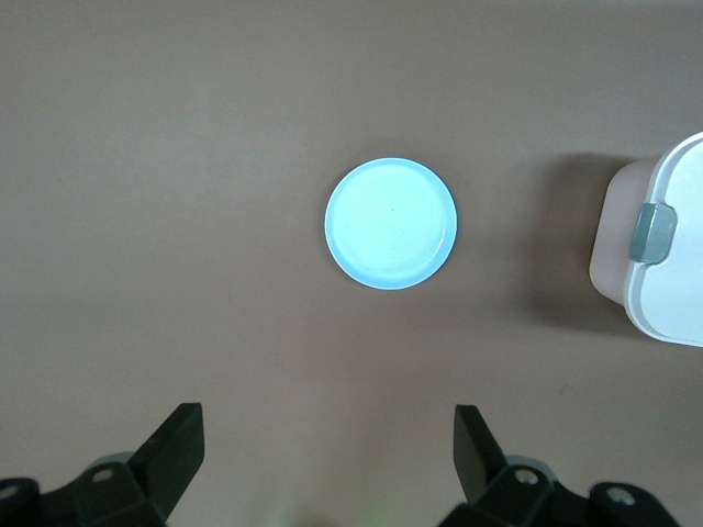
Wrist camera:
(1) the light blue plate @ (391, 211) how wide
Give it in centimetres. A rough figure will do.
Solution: 19cm, roughly.
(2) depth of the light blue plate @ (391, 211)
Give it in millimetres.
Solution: The depth is 613mm.
